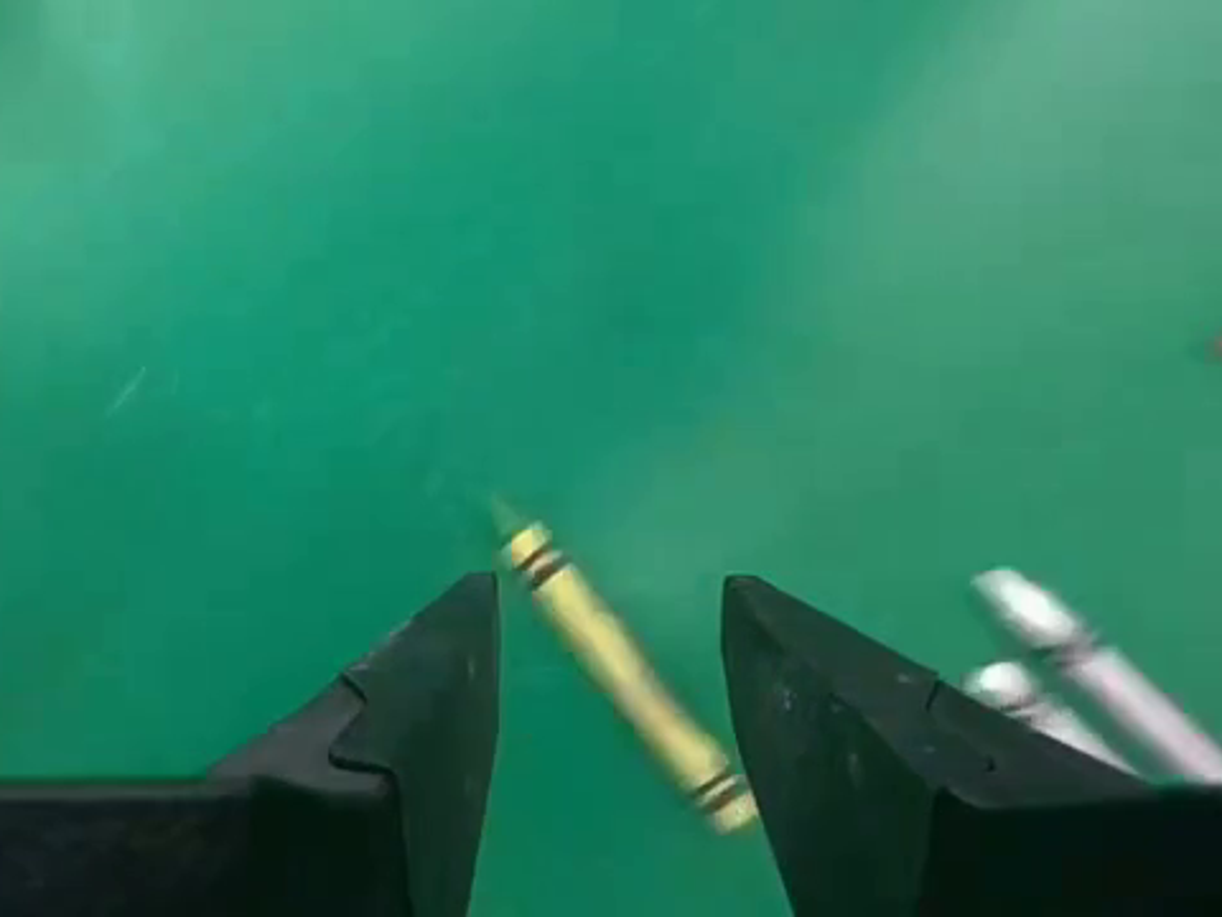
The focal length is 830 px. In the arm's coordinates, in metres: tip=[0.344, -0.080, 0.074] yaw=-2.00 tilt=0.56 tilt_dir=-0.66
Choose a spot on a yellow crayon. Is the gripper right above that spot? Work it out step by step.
Yellow crayon: pixel (586, 622)
Spot straight below the gripper: (538, 617)
Gap right in the picture ≈ 0.011 m
Gap up in the picture ≈ -0.002 m
Picture right, in the arm's axes = (cos(yaw), sin(yaw)) = (cos(-2.00), sin(-2.00)) = (-0.416, -0.909)
Picture up, in the arm's axes = (-sin(yaw), cos(yaw)) = (0.909, -0.416)
Move = gap right · picture right + gap up · picture up = 0.011 · (-0.416, -0.909) + (-0.002) · (0.909, -0.416) = (-0.006, -0.009) m
Target = tip + move = (0.344, -0.080) + (-0.006, -0.009) = (0.338, -0.089) m
Distance to move = √((-0.006)² + (-0.009)²) = 0.011 m
Lined up (within 0.02 m)? 0.011 < 0.02, so yes
